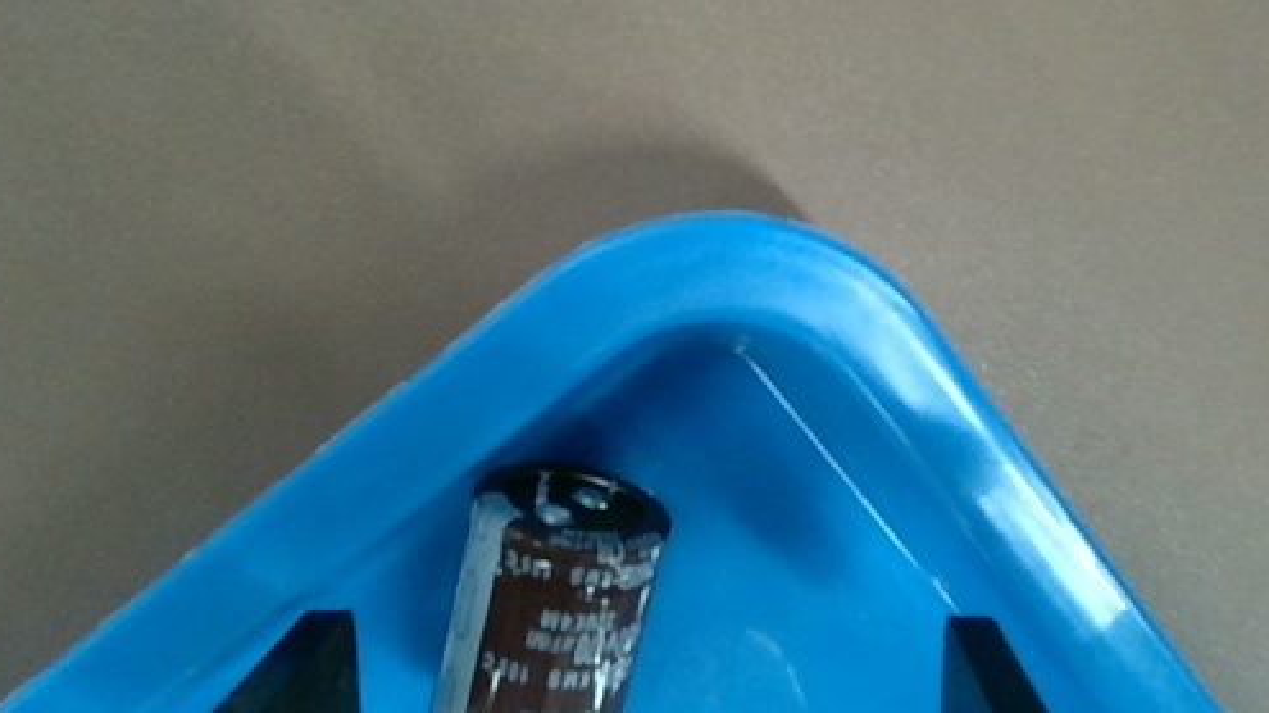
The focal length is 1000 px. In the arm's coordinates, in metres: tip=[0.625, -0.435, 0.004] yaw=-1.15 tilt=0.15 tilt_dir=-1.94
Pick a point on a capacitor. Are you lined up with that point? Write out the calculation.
Capacitor: pixel (565, 539)
Going straight down, the gripper lands at: (649, 647)
Offset right in the image ≈ -0.012 m
Offset up in the image ≈ 0.033 m
Image right, in the arm's axes = (cos(yaw), sin(yaw)) = (cos(-1.15), sin(-1.15)) = (0.408, -0.913)
Image up, in the arm's axes = (-sin(yaw), cos(yaw)) = (0.913, 0.408)
Move = offset right × image right + offset up × image up = -0.012 × (0.408, -0.913) + 0.033 × (0.913, 0.408) = (0.025, 0.024) m
Target = tip + move = (0.625, -0.435) + (0.025, 0.024) = (0.650, -0.411) m
Distance to move = √(0.025² + 0.024²) = 0.035 m
Lined up (within 0.02 m)? 0.035 ≥ 0.02, so no
